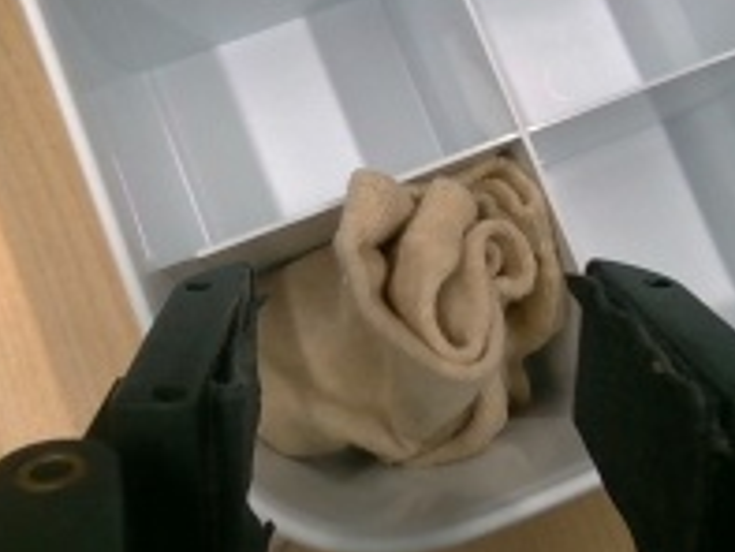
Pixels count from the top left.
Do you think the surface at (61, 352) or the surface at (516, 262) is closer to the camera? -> The surface at (516, 262).
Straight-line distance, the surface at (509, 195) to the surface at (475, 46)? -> Approx. 33 mm.
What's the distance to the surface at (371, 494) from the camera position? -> Approx. 150 mm.
